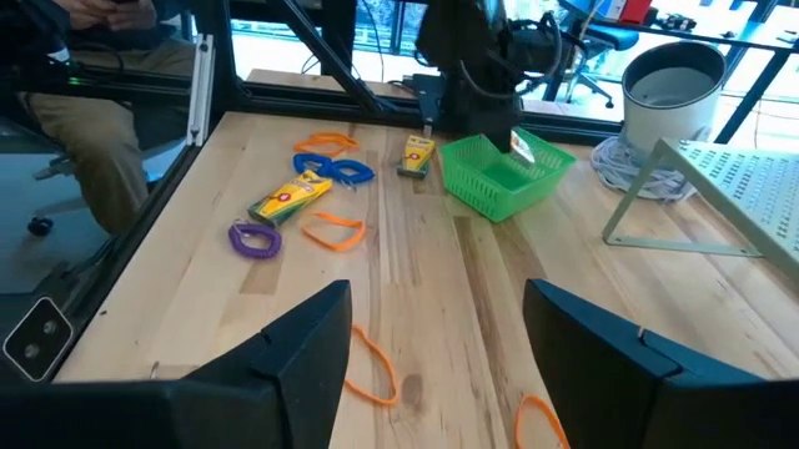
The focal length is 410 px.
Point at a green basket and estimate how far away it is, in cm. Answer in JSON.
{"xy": [497, 186], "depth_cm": 44.8}
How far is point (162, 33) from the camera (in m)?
1.19
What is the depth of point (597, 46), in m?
2.93
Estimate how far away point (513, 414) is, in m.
0.30
